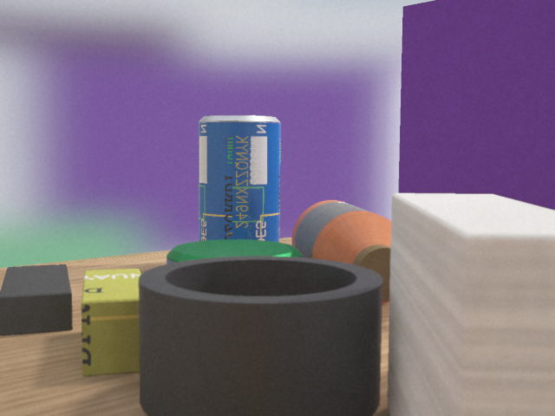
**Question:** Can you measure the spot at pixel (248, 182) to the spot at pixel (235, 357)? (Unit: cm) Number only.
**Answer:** 30

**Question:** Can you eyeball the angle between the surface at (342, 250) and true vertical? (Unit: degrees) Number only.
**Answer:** 25

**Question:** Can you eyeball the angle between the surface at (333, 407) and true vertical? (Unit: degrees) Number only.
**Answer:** 0

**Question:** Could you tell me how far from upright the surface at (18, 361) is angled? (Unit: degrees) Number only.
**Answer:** 90

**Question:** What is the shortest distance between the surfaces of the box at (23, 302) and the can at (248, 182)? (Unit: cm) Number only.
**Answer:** 12

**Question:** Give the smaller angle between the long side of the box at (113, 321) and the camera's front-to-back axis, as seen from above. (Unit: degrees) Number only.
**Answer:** 15

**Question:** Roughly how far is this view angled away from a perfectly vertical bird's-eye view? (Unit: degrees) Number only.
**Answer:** 85

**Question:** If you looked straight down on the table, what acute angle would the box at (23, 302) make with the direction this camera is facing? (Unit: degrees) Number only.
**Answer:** 19

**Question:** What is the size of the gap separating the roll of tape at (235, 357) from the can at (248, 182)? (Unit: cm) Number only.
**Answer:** 21

